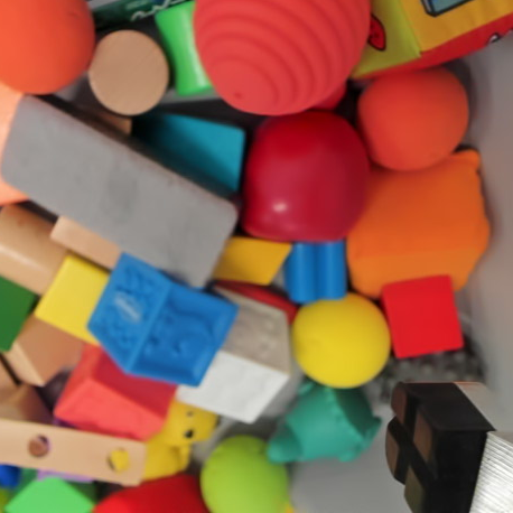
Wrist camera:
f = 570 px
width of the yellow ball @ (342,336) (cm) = 6.1
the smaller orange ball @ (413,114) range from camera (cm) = 30.2
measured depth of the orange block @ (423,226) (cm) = 33.1
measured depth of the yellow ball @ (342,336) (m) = 0.351
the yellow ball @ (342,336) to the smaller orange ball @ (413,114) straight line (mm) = 137
